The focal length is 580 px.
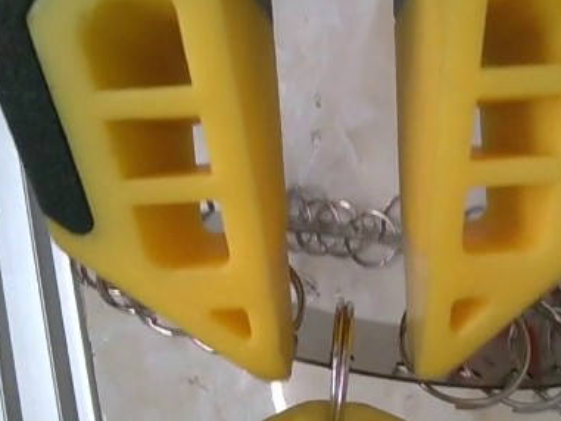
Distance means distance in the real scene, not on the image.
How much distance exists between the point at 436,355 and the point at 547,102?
1.42 inches

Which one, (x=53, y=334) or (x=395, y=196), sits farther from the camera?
(x=53, y=334)

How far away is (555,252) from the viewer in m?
0.068

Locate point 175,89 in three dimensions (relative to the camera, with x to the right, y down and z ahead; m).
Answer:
(-0.011, -0.013, 0.062)

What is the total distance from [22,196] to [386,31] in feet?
0.607

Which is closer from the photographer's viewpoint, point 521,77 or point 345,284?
point 521,77

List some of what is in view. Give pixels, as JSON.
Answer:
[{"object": "small split ring", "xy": [342, 349]}, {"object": "keyring", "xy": [510, 364]}]

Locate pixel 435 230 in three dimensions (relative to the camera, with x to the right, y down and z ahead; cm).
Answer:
(1.8, 0.2, 6.7)

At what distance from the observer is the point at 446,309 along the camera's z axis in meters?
0.073

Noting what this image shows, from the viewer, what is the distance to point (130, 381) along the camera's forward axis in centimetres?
26.1

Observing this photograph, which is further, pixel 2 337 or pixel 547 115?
pixel 2 337

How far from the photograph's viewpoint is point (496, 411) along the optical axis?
0.213 meters

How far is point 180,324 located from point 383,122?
0.563ft

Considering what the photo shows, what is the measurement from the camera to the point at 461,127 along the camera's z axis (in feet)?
0.201

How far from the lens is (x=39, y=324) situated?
0.911ft

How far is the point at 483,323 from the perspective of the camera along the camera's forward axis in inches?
2.92

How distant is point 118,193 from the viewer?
0.068 metres

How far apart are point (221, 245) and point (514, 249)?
1.48 inches
